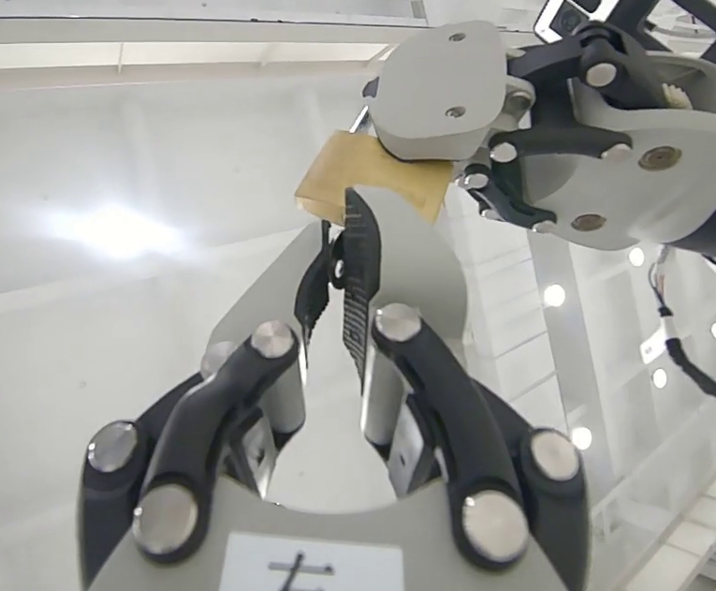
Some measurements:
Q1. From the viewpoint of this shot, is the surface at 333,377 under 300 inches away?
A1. yep

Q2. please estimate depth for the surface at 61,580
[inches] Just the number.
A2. 83.7

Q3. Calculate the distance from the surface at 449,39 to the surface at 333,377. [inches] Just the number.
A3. 115.0

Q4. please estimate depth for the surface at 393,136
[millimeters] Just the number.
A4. 148

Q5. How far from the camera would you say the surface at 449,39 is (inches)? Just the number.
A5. 6.3

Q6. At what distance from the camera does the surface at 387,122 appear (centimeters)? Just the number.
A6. 14.9

